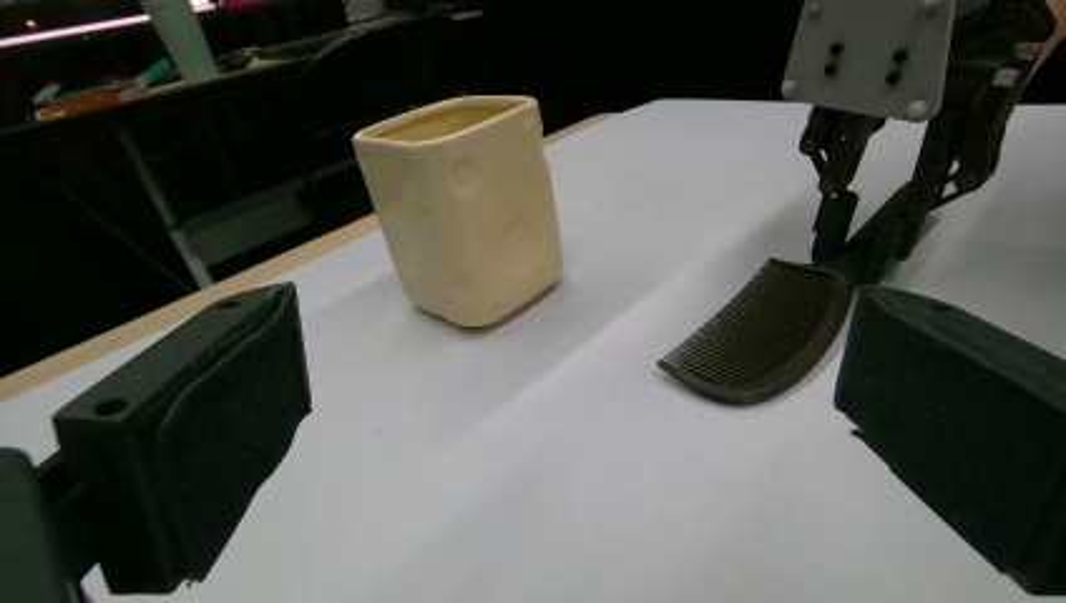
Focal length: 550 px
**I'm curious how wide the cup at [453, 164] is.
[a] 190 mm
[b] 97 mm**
[b] 97 mm

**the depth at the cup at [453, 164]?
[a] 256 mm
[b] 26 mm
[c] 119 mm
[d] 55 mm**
[a] 256 mm

